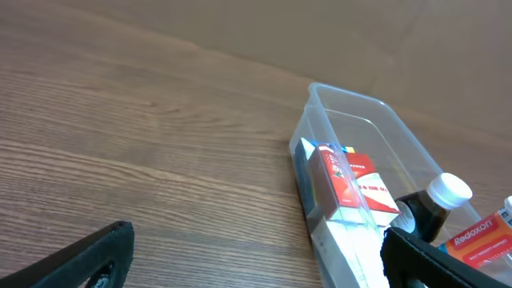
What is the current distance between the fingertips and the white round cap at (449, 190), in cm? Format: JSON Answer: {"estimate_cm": 22.7}
